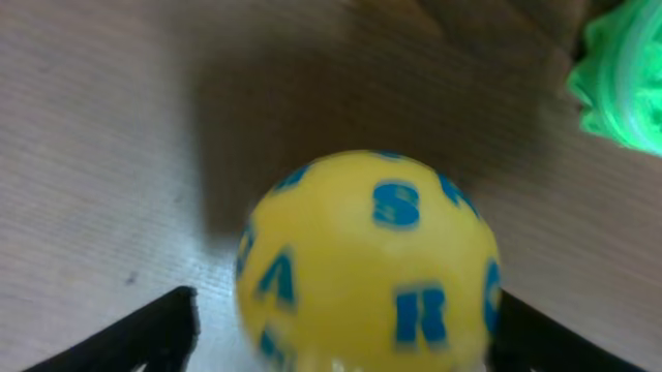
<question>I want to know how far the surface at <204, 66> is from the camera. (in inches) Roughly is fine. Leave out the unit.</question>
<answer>4</answer>
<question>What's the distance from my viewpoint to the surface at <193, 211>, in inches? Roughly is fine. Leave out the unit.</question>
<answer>5</answer>
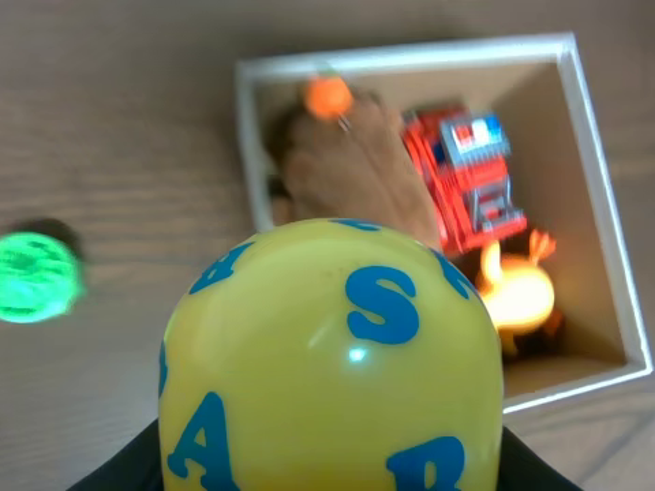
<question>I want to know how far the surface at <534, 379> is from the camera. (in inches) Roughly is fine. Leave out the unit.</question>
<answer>10</answer>
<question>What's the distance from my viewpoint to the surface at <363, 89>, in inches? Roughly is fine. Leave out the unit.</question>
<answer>10</answer>
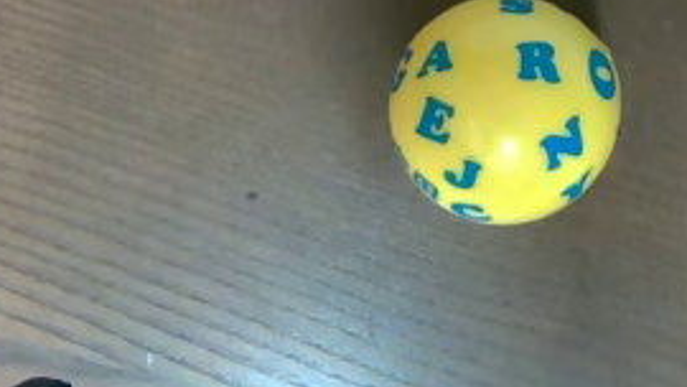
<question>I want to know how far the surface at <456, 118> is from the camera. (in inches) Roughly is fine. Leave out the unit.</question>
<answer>8</answer>
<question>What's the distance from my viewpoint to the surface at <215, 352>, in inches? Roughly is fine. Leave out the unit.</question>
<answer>11</answer>
